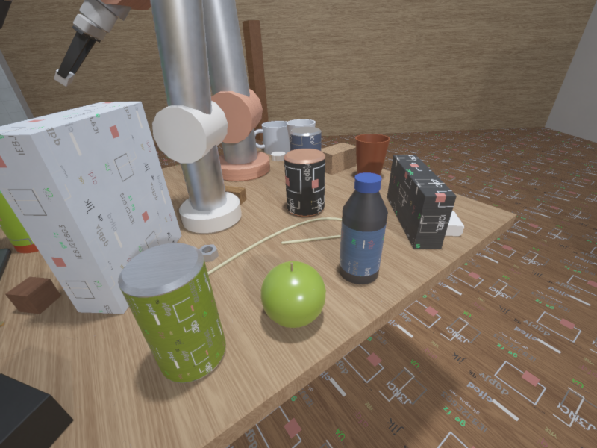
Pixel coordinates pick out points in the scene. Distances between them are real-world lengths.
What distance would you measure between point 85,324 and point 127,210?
0.467 ft

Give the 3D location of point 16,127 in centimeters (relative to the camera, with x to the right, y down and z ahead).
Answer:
(-25.6, -8.8, 25.6)

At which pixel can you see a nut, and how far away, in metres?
[208, 250], 0.441 metres

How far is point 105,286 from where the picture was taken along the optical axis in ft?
1.054

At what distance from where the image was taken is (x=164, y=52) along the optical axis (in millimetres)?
370

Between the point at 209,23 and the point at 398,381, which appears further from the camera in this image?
the point at 398,381

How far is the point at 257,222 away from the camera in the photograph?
52.1cm

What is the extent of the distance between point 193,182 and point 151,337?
28.6 cm

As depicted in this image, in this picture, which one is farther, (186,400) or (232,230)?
(232,230)

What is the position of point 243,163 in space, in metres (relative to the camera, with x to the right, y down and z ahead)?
(-0.135, -0.149, 0.693)

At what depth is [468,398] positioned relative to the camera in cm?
83.0

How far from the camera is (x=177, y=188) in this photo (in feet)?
2.178

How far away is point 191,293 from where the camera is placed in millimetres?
225

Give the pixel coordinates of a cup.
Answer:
(371,152)

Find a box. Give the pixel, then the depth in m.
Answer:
(339, 157), 0.698 m

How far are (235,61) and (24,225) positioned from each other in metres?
0.479

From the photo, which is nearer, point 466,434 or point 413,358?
point 466,434

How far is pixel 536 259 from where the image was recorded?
1348 mm

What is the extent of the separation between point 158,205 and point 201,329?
24.2 centimetres

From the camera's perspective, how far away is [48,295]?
0.359 metres
